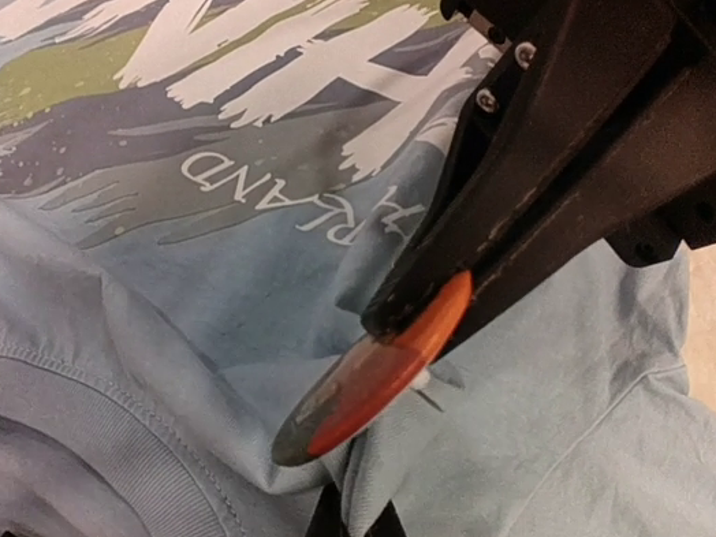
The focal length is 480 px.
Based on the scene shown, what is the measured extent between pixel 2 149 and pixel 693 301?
30.0 centimetres

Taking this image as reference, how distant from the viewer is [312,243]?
0.519 ft

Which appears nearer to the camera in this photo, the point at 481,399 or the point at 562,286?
the point at 481,399

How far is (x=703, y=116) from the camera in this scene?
0.066 m

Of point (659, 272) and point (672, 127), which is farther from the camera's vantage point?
point (659, 272)

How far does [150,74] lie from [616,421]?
22.7 centimetres

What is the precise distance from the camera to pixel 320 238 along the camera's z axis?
15.9cm

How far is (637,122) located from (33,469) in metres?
0.165

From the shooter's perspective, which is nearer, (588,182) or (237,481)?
(588,182)

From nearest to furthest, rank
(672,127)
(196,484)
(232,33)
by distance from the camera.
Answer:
(672,127), (196,484), (232,33)

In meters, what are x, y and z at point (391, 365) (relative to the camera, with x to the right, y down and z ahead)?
(0.005, 0.014, 0.067)

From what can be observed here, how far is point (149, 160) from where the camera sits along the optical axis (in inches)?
6.46

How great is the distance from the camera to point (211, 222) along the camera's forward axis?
15.7 cm

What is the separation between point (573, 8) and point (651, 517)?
6.42 inches

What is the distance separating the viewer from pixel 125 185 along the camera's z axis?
159 millimetres

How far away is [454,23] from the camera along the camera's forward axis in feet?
0.707

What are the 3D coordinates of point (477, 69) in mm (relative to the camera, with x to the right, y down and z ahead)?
(55, -90, 202)

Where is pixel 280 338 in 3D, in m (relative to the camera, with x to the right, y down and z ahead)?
(-0.023, 0.021, 0.145)

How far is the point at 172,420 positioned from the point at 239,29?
0.555ft

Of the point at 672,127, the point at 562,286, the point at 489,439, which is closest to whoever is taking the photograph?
the point at 672,127

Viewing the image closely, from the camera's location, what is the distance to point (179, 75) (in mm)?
183

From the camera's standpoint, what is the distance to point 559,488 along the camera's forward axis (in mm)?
136

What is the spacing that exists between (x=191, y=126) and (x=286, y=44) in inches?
2.34
